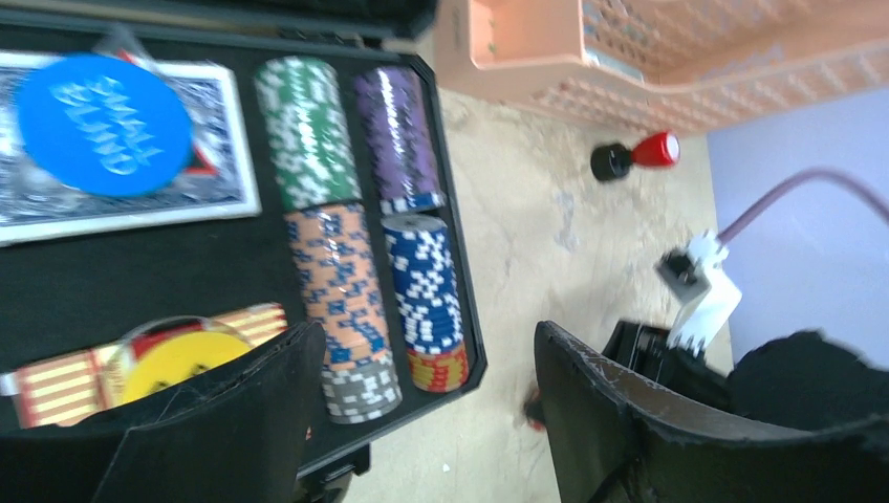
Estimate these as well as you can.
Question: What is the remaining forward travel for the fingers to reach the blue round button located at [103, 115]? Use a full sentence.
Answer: The approach depth from the fingertips to the blue round button located at [103, 115] is about 0.058 m.

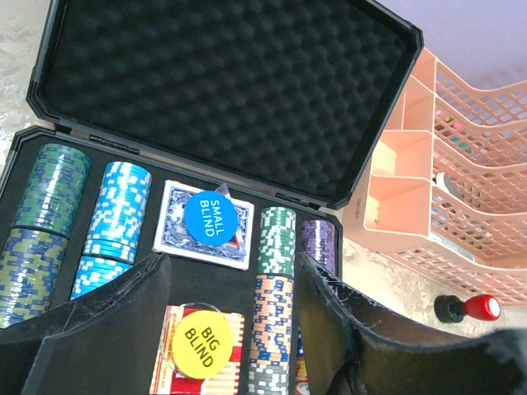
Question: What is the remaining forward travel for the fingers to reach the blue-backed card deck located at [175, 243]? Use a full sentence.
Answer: The approach depth from the fingertips to the blue-backed card deck located at [175, 243] is about 0.096 m.

